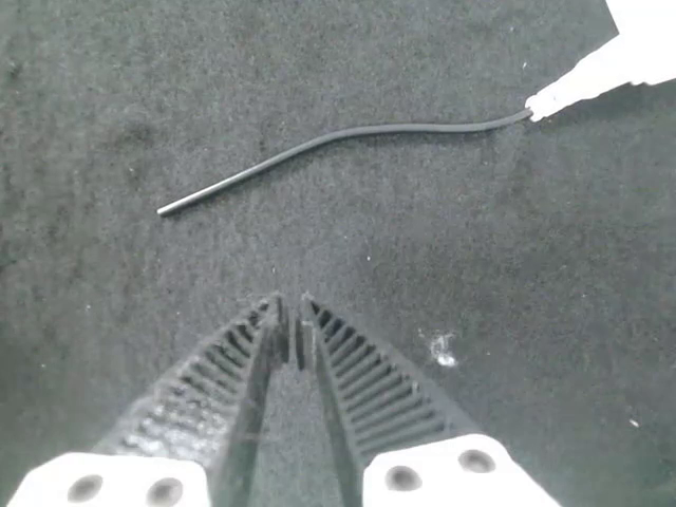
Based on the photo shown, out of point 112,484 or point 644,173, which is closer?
point 112,484

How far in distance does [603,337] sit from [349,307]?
79mm

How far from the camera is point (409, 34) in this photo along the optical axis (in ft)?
0.53

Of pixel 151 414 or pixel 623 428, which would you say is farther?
pixel 623 428

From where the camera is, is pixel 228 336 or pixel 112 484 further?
pixel 228 336

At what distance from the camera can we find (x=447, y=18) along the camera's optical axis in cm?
16.2

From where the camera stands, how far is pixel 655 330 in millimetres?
147

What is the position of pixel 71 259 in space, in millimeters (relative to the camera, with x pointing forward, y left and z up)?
(165, 89, -4)

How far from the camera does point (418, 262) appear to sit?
15.5 centimetres

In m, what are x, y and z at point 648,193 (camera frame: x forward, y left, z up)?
(0.151, -0.099, 0.017)

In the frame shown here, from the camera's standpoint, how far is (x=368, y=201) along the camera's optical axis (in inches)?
6.22

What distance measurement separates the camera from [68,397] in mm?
161

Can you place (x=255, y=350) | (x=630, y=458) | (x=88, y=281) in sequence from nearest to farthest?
(x=255, y=350) → (x=630, y=458) → (x=88, y=281)

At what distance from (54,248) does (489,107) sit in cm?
15.5

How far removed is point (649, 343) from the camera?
0.15m

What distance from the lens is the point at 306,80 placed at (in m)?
0.16

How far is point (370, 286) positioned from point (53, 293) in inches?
4.26

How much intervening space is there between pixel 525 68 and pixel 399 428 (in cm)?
12.7

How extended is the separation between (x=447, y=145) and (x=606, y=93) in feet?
0.17

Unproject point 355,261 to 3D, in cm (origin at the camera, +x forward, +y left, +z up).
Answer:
(15.6, -0.8, -0.5)

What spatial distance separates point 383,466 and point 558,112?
0.425ft

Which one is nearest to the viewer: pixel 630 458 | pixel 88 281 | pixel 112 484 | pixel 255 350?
pixel 112 484

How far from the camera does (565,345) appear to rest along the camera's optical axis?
0.488 ft
